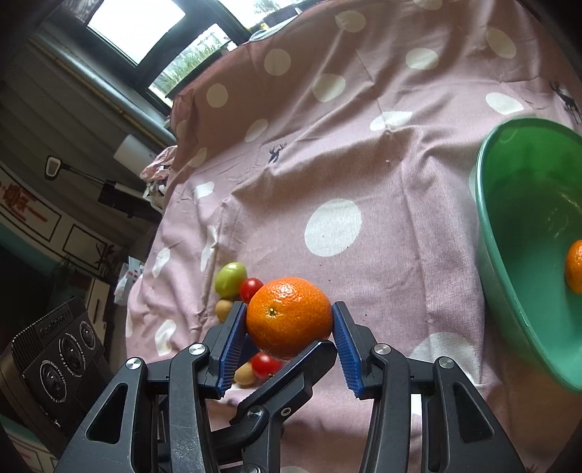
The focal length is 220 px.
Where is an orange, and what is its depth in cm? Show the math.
Position in the image: (290, 311)
Opposite edges: (250, 337), (325, 294)
Apparent size = √((325 - 250)² + (337 - 294)²) = 86 px
Physical size ≈ 4.2 cm
Distance from the camera = focal length · physical size / apparent size = 220 · 4.2 / 86 = 10.7 cm
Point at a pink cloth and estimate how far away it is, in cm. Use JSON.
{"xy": [328, 143], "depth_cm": 28.3}
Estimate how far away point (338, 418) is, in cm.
12.4
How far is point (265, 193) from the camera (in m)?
0.303
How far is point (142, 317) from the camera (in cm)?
37.6
